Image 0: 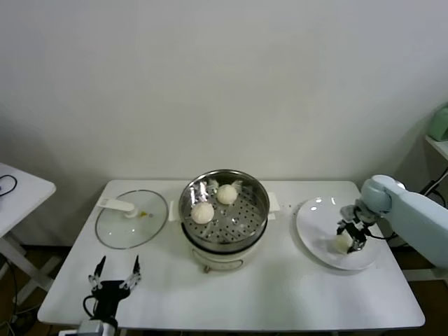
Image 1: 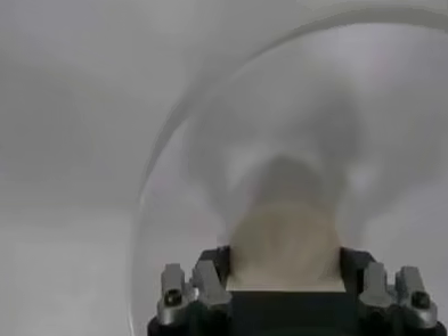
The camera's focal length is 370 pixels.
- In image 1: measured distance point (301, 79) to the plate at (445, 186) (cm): 12
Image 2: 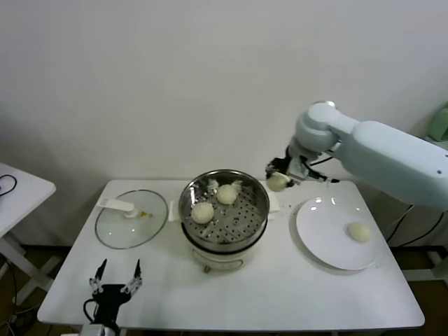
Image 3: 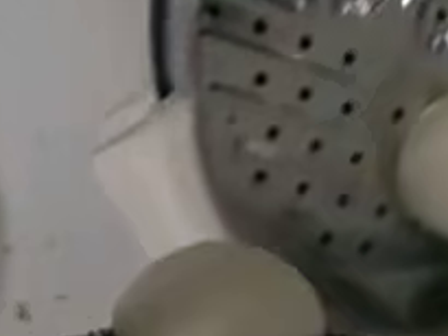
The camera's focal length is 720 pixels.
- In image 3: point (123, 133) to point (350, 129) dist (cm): 13
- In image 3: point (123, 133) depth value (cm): 29
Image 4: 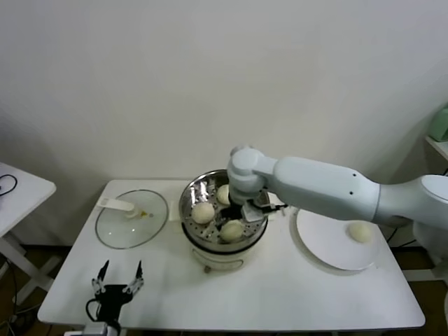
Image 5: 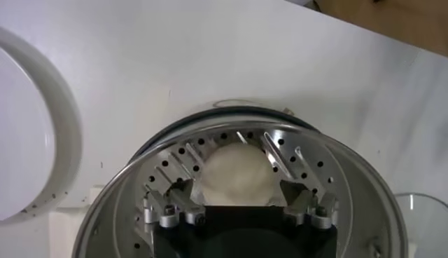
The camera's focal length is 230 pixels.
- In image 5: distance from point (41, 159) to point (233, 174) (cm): 33
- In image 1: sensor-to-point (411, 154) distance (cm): 24
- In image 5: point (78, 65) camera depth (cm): 35
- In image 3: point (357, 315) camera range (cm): 35
